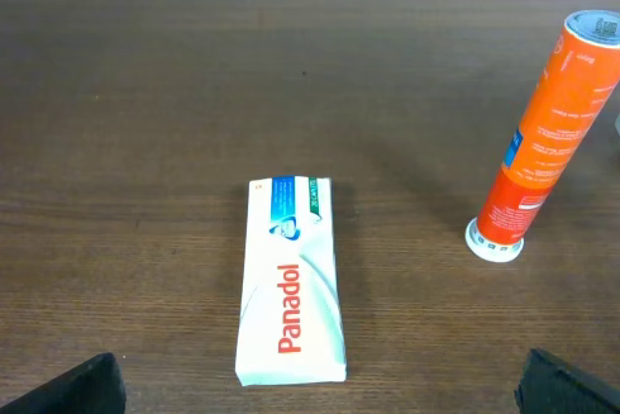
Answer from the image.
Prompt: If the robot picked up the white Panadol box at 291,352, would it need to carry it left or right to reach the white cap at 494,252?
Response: Right

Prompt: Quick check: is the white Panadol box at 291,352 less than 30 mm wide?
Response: No

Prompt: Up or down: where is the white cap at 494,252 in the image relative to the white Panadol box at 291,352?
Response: Up

